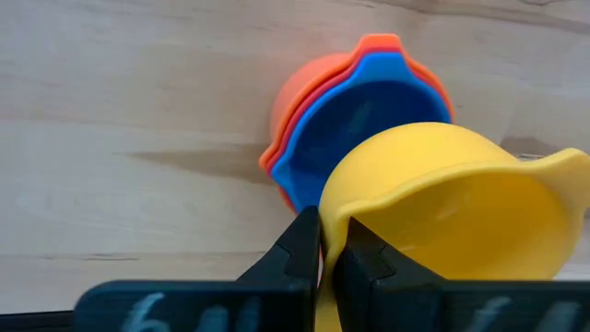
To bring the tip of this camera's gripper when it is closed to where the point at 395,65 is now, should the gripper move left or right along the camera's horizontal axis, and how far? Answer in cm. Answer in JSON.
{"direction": "right", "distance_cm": 2.6}

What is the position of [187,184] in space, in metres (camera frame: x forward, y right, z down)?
(0.182, -0.067, 0.010)

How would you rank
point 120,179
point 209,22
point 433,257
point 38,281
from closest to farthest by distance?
point 433,257, point 209,22, point 120,179, point 38,281

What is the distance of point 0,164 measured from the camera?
0.157 meters

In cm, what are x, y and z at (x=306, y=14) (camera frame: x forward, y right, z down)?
(15.2, 0.5, -7.9)

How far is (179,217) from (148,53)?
0.098 meters

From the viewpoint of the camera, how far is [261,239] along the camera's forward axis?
0.692ft

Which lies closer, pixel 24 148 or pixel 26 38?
pixel 26 38

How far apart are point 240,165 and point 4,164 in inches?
4.88

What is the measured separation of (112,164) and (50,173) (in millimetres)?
33

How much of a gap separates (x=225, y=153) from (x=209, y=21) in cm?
7.1

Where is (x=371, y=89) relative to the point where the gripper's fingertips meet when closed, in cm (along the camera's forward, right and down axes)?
(0.4, 1.8, -4.9)

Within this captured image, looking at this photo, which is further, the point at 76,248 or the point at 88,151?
the point at 76,248

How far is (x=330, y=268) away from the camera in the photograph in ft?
0.277

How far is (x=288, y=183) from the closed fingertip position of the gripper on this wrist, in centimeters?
2.4

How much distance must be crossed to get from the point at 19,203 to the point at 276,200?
0.483ft

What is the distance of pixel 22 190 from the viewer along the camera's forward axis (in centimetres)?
16.5

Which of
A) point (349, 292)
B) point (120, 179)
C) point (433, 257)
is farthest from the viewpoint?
point (120, 179)

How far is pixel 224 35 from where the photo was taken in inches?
5.90

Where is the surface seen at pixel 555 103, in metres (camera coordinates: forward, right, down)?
(0.206, 0.180, -0.045)

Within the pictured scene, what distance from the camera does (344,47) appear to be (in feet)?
0.535

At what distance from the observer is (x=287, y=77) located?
0.540ft

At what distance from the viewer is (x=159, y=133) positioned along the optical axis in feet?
0.542

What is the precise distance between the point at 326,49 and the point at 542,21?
0.135m

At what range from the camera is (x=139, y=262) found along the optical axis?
20.1 cm

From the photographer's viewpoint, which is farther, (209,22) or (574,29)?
(574,29)

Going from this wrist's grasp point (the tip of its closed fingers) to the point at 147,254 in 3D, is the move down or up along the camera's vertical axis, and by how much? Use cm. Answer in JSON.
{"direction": "down", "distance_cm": 3.8}
